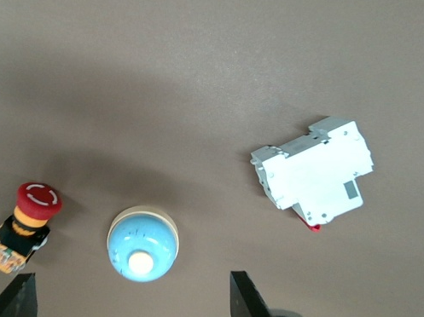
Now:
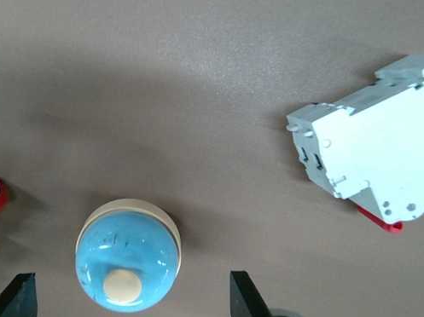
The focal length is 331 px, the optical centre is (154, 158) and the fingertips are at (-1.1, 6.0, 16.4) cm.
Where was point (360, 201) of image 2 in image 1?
[295, 210]
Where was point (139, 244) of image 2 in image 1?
[152, 236]
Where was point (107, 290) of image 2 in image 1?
[130, 266]
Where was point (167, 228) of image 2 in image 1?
[170, 226]
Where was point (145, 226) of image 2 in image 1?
[155, 224]
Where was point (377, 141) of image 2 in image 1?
[302, 174]
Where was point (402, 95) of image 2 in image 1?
[317, 147]
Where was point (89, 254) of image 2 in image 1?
[118, 242]
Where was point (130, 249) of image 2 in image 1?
[146, 239]
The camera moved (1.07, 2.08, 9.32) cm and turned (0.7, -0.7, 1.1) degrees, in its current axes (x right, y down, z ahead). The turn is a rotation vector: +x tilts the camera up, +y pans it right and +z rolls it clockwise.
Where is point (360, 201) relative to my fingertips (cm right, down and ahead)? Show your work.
In image 1: (295, 210)
Lens distortion: small
With the camera's turn undone = (295, 210) rotated by (-0.7, 0.7, -1.1) degrees = (301, 212)
Disparity in x = 301 - 360 = -59 px
Pixels from centre = 301 - 154 = 147 px
Depth = (focal length * move right - pixels from centre * move ahead) / disparity = (331 * 1.07 - 147 * 9.32) / (-59) = (354.17 - 1370.04) / (-59) = -1015.87 / (-59) = 17.2 cm
Right of the camera = (x - centre x) * depth / focal length = (360 - 154) * 17.2 / 331 = 10.7 cm
Down from the camera = (y - centre y) * depth / focal length = (201 - 158) * 17.2 / 331 = 2.2 cm
Offset = (right, down, depth) - fingertips = (10.7, 2.2, 17.2) - (-1.1, 6.0, 16.4) = (11.8, -3.8, 0.8) cm
If I closed now, would that point be between the fingertips? no
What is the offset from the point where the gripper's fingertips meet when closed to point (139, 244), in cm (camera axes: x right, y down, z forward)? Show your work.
In image 1: (152, 236)
Lens distortion: small
With the camera's turn undone = (152, 236) rotated by (-0.7, 0.7, -1.1) degrees = (158, 240)
Disparity in x = 158 - 139 = 19 px
Pixels from centre = 158 - 154 = 4 px
Depth = (focal length * move right - pixels from centre * move ahead) / disparity = (331 * 1.07 - 4 * 9.32) / 19 = (354.17 - 37.28) / 19 = 316.89 / 19 = 16.7 cm
Right of the camera = (x - centre x) * depth / focal length = (139 - 154) * 16.7 / 331 = -0.8 cm
Down from the camera = (y - centre y) * depth / focal length = (244 - 158) * 16.7 / 331 = 4.3 cm
Offset = (right, down, depth) - fingertips = (-0.8, 4.3, 16.7) - (-1.1, 6.0, 16.4) = (0.3, -1.7, 0.3) cm
If I closed now, would that point be between the fingertips? maybe
